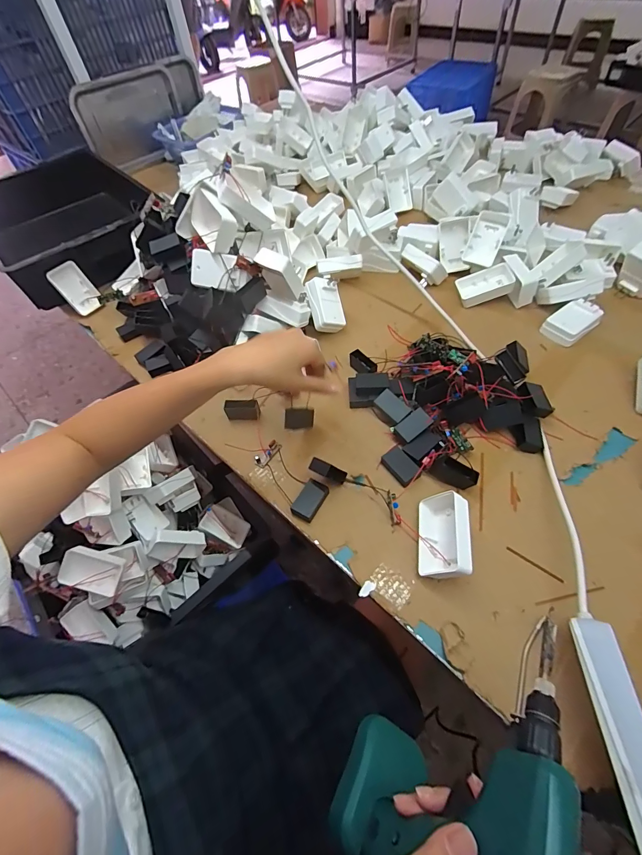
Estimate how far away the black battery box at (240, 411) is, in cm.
55.6
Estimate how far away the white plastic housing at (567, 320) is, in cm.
60.7
